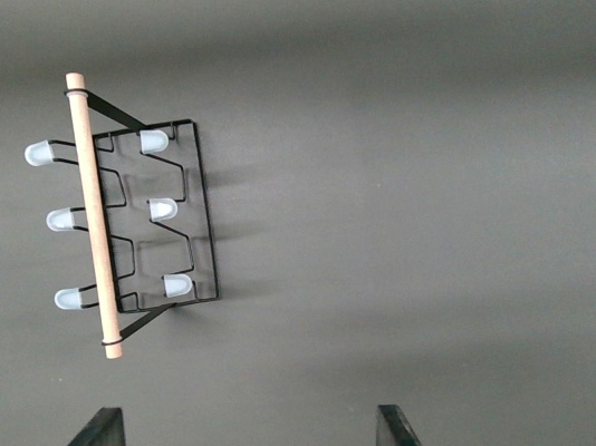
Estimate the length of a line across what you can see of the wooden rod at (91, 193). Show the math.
True span ≈ 24.8 cm
Opposite edges: (74, 72), (115, 358)
Span in the image = √((115 - 74)² + (358 - 72)²) = 289 px
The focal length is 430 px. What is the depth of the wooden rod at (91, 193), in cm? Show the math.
Depth = focal length × true span / span in the image = 430 × 24.8 / 289 = 36.9 cm
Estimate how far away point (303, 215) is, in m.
0.54
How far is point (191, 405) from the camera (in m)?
0.57
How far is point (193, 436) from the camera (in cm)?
57.1
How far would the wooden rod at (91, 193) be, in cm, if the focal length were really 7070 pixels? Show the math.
Depth = focal length × true span / span in the image = 7070 × 24.8 / 289 = 606.7 cm
